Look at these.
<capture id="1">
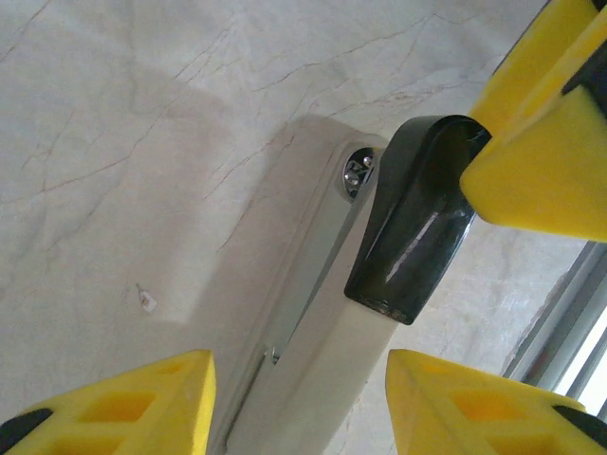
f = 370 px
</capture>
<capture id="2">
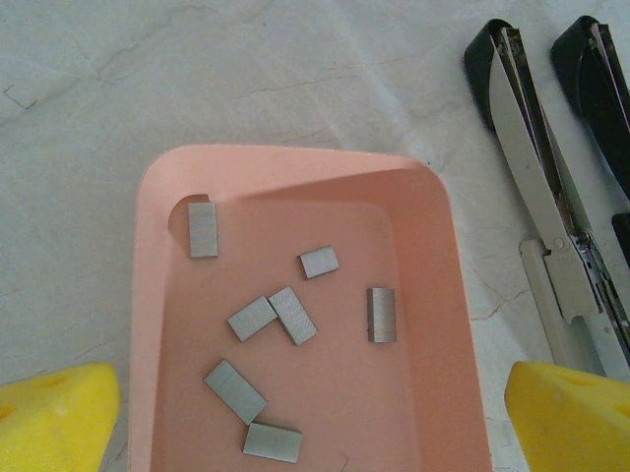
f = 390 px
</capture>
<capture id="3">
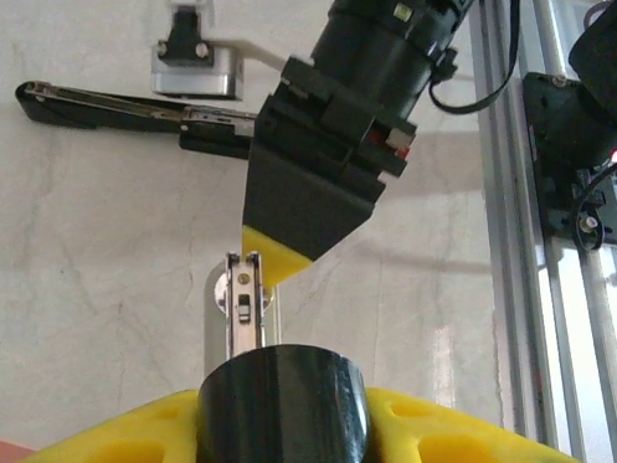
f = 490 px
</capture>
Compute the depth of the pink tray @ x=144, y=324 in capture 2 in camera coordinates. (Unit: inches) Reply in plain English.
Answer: Looks like 5.7 inches.
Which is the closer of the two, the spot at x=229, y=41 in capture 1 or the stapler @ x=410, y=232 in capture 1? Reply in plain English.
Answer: The stapler @ x=410, y=232 in capture 1.
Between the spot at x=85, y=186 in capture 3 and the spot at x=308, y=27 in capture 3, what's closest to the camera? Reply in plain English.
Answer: The spot at x=85, y=186 in capture 3 is closer.
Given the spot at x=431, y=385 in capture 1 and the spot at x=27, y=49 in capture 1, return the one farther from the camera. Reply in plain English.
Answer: The spot at x=27, y=49 in capture 1, I'd say.
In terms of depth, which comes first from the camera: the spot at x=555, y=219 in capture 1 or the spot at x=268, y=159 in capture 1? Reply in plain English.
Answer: The spot at x=555, y=219 in capture 1 is closer to the camera.
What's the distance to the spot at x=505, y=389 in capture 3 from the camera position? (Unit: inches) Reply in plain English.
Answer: 14.0 inches.
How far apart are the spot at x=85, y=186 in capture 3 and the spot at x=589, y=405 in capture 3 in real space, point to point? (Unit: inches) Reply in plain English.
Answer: Close to 16.4 inches.
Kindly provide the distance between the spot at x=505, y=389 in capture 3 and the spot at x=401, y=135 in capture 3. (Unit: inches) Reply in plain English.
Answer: 9.4 inches or so.
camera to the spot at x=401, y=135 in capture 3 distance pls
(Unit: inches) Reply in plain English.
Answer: 8.0 inches, roughly.
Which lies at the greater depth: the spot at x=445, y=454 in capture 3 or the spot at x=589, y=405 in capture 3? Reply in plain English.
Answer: The spot at x=589, y=405 in capture 3 is the more distant one.
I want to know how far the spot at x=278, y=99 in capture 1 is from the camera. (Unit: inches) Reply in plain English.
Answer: Looks like 6.3 inches.
